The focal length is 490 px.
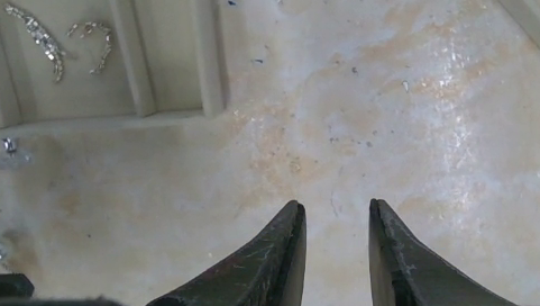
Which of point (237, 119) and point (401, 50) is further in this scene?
point (237, 119)

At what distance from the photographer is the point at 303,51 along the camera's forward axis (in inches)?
10.63

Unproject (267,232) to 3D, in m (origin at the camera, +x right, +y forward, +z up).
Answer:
(0.000, 0.117, -0.019)

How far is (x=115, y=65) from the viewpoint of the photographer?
0.283 meters

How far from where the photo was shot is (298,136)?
0.281 metres

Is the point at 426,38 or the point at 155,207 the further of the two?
the point at 155,207

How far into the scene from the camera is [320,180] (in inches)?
11.20

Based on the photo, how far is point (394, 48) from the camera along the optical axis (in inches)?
10.36

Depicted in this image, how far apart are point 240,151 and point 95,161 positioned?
0.275ft

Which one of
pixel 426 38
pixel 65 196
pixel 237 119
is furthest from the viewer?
pixel 65 196

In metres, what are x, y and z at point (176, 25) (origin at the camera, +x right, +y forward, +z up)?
(-0.050, 0.275, 0.070)

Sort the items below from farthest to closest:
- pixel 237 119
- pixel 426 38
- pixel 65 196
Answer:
1. pixel 65 196
2. pixel 237 119
3. pixel 426 38

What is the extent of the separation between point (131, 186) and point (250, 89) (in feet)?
0.298

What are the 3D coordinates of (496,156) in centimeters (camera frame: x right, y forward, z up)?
(13.3, 26.8, -0.2)

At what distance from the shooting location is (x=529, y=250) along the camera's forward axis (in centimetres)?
27.7

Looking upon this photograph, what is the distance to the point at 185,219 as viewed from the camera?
30.0 centimetres

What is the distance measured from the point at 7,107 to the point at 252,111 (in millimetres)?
129

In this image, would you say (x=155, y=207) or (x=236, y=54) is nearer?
(x=236, y=54)

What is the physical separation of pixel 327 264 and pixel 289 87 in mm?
109

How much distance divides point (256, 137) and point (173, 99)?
0.166 feet

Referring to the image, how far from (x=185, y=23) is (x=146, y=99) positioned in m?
0.047

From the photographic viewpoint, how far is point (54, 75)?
0.288 m

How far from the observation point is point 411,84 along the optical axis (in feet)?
0.873
